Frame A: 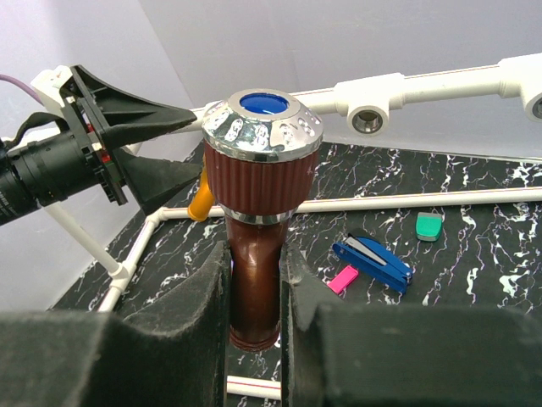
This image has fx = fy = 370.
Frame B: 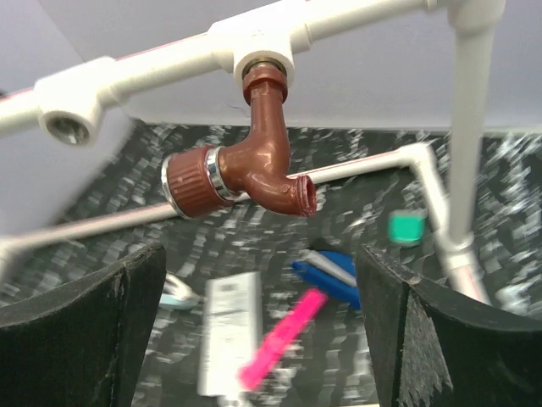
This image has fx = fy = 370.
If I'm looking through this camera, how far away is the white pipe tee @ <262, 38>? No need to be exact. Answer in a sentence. The distance from the camera to the white pipe tee @ <262, 38> is 220 mm.
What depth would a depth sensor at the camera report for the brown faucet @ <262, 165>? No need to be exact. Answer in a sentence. Relative to the camera, the brown faucet @ <262, 165> sits at a depth of 183 mm.
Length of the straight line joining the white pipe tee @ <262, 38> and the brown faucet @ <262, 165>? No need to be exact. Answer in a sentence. Measured in 3D, the distance from the white pipe tee @ <262, 38> to the brown faucet @ <262, 165> is 88 mm.
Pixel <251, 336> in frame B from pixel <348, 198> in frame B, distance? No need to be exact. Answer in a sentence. The straight-line distance between pixel <251, 336> in frame B and pixel <348, 198> in frame B is 269 mm.
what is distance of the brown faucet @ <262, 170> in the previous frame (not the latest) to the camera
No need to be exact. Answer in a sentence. Looking through the camera, the brown faucet @ <262, 170> in the previous frame (not the latest) is about 105 mm away.
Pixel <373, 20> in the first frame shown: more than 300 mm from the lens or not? Yes.
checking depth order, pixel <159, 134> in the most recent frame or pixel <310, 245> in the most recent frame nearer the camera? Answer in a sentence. Measured from the camera, the closer of pixel <159, 134> in the most recent frame and pixel <310, 245> in the most recent frame is pixel <310, 245> in the most recent frame.
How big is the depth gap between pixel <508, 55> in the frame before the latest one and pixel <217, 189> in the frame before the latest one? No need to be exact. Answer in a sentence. Subtracting the depth of pixel <217, 189> in the frame before the latest one from that of pixel <508, 55> in the frame before the latest one gives 509 mm.
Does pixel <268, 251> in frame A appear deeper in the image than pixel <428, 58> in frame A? No.
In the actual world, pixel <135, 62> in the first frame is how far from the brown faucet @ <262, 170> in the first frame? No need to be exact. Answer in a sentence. The distance separating pixel <135, 62> in the first frame and the brown faucet @ <262, 170> in the first frame is roughly 1008 mm.
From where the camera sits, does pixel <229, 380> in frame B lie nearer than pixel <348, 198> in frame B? Yes.
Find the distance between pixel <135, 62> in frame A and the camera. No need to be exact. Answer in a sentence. The scene depth at pixel <135, 62> in frame A is 975 mm.
